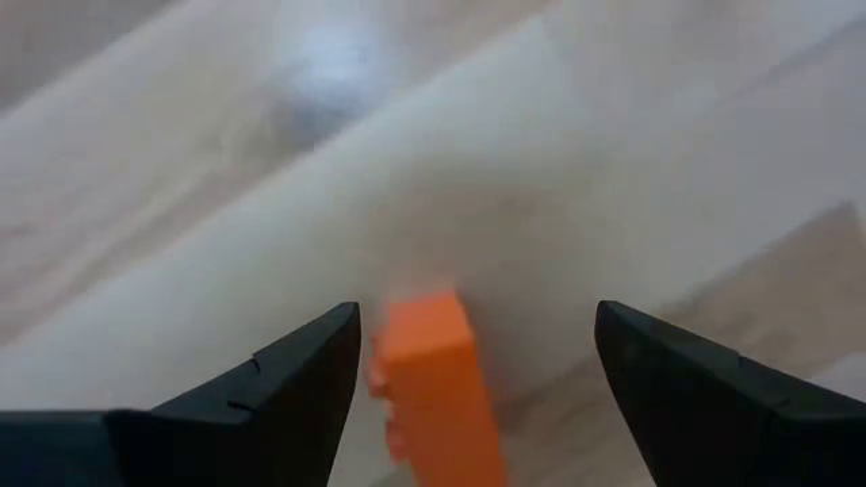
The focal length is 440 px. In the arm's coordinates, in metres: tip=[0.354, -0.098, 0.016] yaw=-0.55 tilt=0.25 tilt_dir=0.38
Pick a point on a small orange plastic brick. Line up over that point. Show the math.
Small orange plastic brick: at (430, 386)
Spot straight below the gripper: (468, 311)
Error right in the image ≈ -0.015 m
Error up in the image ≈ -0.007 m
Image right, in the arm's axes = (cos(yaw), sin(yaw)) = (cos(-0.55), sin(-0.55)) = (0.853, -0.523)
Image up, in the arm's axes = (-sin(yaw), cos(yaw)) = (0.523, 0.853)
Move = error right × image right + error up × image up = -0.015 × (0.853, -0.523) + (-0.007) × (0.523, 0.853) = (-0.016, 0.002) m
Target = tip + move = (0.354, -0.098) + (-0.016, 0.002) = (0.338, -0.096) m
Length of the move = √((-0.016)² + 0.002²) = 0.016 m
Already lined up (within 0.02 m)? 0.016 < 0.02, so yes
